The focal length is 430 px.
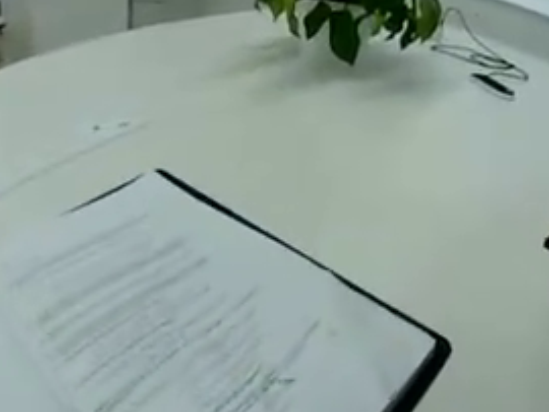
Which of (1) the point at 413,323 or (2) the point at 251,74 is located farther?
(2) the point at 251,74

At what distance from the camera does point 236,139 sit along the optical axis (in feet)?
1.616

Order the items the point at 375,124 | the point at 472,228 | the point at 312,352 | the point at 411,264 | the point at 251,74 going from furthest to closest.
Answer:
the point at 251,74 > the point at 375,124 > the point at 472,228 > the point at 411,264 > the point at 312,352

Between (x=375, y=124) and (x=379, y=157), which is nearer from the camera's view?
(x=379, y=157)

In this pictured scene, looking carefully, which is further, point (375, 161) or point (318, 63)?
point (318, 63)

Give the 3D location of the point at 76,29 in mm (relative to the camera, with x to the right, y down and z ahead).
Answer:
(-1336, -1203, 2470)

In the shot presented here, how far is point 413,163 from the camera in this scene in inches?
18.60

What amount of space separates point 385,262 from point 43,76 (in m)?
0.755

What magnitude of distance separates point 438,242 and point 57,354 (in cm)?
30.9

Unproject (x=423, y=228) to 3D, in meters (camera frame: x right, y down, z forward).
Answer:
(0.133, 0.018, 0.368)

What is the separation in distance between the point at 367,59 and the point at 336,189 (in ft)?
1.854

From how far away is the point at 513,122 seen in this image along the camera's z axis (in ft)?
2.151

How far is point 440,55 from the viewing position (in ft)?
3.385

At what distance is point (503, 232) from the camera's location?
1.223 ft

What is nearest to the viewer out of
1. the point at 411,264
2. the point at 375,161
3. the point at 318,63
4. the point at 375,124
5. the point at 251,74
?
the point at 411,264

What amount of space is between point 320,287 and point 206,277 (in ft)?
0.259

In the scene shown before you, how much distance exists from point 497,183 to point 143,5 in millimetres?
3558

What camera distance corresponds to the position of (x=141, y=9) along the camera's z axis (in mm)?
3293

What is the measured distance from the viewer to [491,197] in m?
0.426

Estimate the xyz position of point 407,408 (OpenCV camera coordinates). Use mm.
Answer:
(75, 117, 218)

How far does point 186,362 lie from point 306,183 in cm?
23.2

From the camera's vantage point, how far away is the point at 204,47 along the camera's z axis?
87.7 cm

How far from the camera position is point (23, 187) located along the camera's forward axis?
401mm
